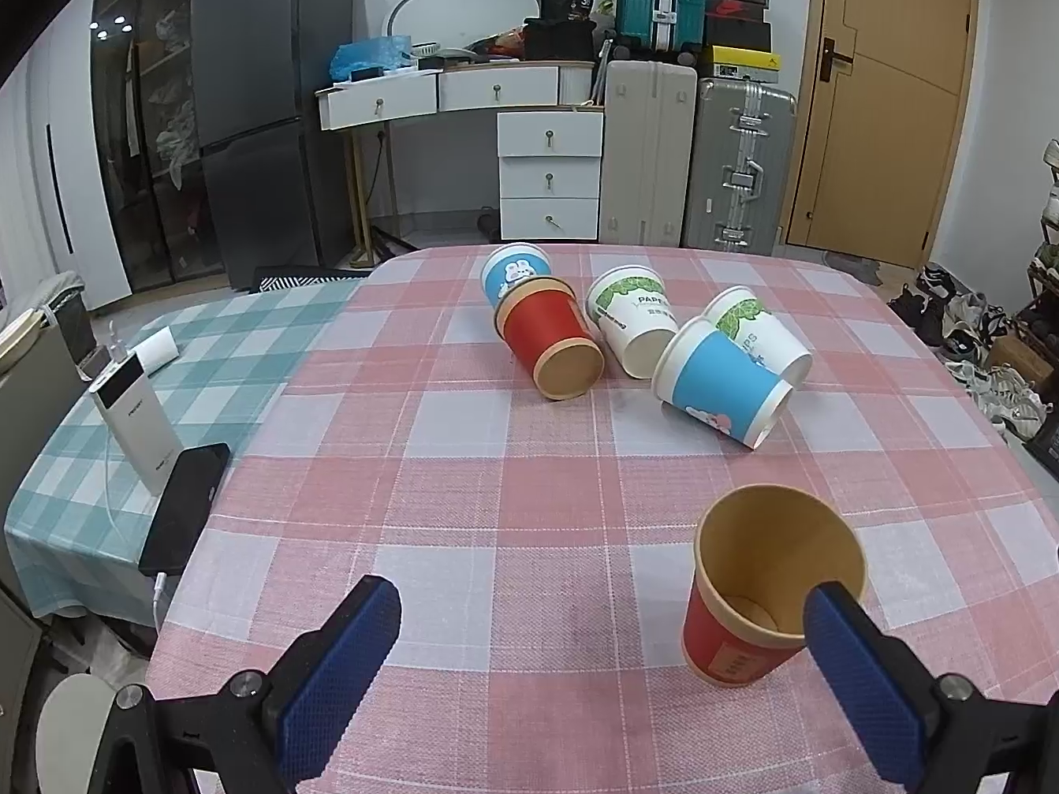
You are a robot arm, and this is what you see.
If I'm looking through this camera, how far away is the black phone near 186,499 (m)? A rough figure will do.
It's roughly 0.37 m from the lens.
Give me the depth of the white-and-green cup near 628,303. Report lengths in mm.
Its depth is about 393 mm.
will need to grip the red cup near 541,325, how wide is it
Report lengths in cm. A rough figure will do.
Something like 6 cm.
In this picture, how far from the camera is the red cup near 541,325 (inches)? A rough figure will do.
About 14 in.
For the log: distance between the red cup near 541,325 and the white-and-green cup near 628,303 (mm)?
Somewhere around 79 mm.
